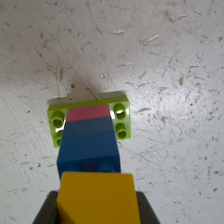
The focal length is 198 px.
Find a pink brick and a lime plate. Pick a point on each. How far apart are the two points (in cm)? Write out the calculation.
Pink brick: at (87, 113), depth ≈ 14.1 cm
Lime plate: at (121, 110), depth ≈ 15.2 cm
Difference across the image ≈ 2.5 cm
Depth difference = 15.2 - 14.1 = 1.1 cm
Straight-line distance = √(difference across the image² + depth difference²) = √(2.5² + 1.1²) = 2.7 cm
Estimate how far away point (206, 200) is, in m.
0.199
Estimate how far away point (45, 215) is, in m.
0.075
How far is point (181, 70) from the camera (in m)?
0.153
